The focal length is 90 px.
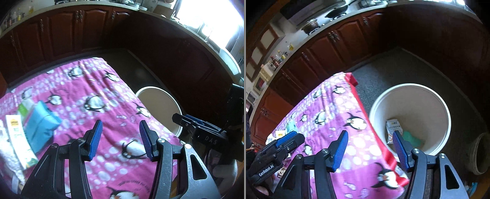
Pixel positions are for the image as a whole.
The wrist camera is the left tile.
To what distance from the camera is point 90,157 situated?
6.5 cm

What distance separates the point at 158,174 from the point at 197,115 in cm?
115.9

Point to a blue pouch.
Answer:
[40,127]

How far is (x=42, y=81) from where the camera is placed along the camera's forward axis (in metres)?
0.23

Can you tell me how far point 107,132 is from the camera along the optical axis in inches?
7.71

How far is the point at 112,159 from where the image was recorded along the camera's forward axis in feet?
0.54

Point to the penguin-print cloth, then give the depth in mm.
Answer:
(94, 86), 257 mm

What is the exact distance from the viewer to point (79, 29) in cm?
77.9

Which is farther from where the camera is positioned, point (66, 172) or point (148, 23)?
point (148, 23)

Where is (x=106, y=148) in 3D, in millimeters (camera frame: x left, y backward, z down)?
(30, -175, 100)

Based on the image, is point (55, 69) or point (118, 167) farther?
point (55, 69)

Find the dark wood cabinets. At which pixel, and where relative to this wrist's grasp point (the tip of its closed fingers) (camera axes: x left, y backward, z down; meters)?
[61,30], offset (0.652, -0.526, -0.790)

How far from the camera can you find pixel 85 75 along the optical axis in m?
0.27

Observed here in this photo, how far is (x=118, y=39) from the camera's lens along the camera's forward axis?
3.951ft

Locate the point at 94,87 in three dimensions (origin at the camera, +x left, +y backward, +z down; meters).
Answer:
(0.072, -0.255, -0.035)

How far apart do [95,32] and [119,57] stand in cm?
51.9

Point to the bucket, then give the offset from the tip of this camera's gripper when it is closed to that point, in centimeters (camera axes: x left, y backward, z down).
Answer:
(160,104), offset (-21.7, -35.8, -1.3)

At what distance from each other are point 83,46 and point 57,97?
109.8cm

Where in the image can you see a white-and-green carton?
(20, 138)

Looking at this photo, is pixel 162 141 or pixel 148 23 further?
pixel 148 23

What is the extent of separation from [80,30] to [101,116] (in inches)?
43.85

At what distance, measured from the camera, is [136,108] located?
23.9 cm
